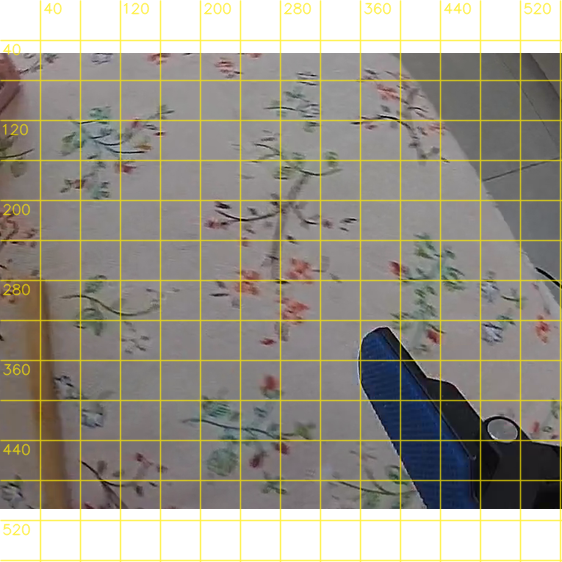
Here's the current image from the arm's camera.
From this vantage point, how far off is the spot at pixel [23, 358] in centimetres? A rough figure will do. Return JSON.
{"value_cm": 15}
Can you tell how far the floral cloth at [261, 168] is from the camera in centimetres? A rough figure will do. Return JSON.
{"value_cm": 18}
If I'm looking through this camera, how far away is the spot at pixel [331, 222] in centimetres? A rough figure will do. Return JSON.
{"value_cm": 18}
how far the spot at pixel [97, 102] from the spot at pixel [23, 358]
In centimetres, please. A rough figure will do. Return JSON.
{"value_cm": 12}
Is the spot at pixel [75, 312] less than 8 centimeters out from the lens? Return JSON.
{"value": false}
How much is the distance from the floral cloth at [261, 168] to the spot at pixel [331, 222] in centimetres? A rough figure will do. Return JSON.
{"value_cm": 4}
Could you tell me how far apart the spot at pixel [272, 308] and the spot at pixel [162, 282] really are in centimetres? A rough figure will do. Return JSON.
{"value_cm": 4}
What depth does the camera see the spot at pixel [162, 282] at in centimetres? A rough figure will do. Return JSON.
{"value_cm": 16}
